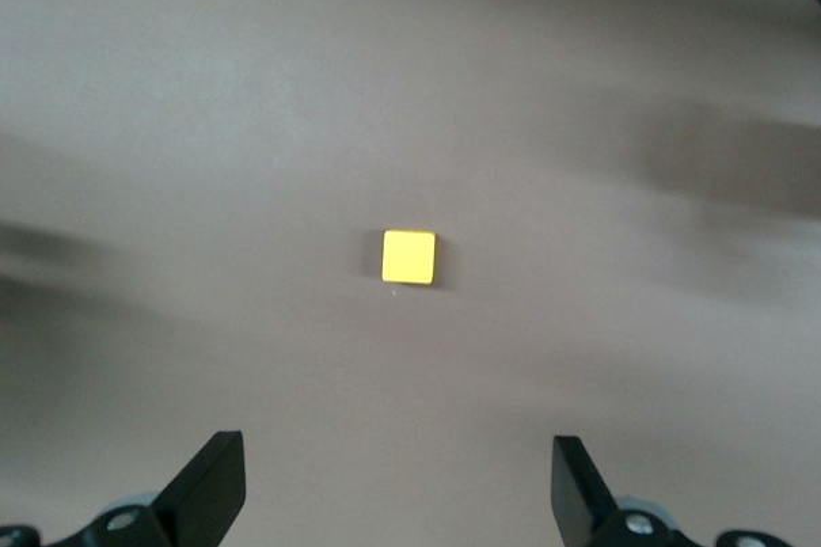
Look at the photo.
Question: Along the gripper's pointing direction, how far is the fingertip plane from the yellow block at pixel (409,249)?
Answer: roughly 36.1 centimetres

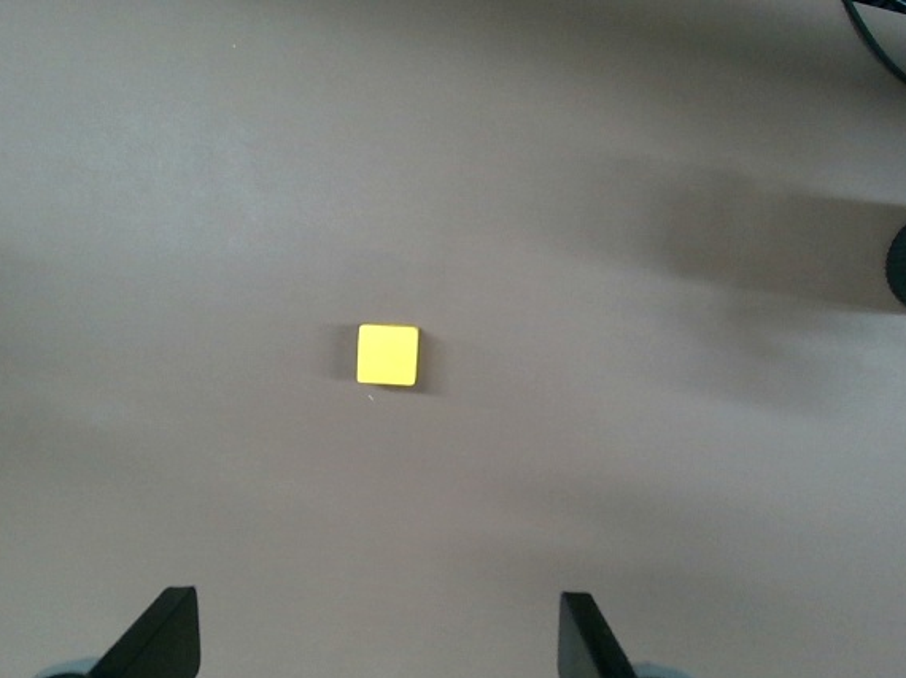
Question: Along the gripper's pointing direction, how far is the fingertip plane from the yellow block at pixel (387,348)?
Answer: roughly 36.4 centimetres

